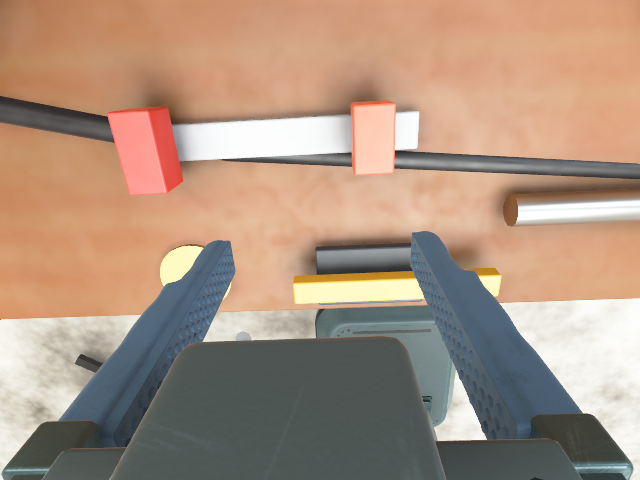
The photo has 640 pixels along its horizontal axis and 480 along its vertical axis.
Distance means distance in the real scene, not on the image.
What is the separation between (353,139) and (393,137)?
28 mm

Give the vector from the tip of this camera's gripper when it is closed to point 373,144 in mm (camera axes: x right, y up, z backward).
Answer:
(38, 74, -96)

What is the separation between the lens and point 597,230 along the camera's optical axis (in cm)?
33.6

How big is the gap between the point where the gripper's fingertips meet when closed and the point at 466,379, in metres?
0.09

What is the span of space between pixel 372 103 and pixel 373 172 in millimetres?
48

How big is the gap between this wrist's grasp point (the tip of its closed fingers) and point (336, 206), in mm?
168

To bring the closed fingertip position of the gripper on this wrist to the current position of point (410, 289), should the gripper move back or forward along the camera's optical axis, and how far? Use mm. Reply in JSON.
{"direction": "forward", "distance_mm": 152}

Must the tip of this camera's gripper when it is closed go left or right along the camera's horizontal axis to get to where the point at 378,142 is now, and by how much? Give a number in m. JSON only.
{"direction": "right", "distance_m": 0.041}

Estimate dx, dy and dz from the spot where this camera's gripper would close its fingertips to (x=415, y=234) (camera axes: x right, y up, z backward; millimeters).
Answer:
(41, 8, 8)

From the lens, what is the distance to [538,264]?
0.35m

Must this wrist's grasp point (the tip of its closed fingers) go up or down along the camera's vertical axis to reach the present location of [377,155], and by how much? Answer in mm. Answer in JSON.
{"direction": "up", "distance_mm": 67}

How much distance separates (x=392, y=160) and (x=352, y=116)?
0.04 metres

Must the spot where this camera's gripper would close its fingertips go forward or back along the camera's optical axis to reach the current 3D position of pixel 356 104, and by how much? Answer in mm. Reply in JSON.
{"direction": "forward", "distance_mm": 87}

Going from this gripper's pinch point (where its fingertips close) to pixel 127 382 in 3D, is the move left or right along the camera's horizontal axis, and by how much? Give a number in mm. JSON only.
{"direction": "left", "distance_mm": 46}

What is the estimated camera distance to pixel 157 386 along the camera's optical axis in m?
0.10

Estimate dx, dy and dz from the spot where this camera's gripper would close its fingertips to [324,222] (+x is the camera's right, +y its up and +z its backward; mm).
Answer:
(4, 22, -170)

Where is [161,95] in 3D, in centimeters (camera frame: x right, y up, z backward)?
(-12.8, 11.7, -29.7)

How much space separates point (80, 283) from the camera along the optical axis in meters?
0.37

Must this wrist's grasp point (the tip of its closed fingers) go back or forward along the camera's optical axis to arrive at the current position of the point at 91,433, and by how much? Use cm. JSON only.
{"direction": "back", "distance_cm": 9.5}

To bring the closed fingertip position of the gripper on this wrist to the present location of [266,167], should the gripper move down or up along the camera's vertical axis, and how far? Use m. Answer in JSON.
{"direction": "up", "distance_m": 0.069}
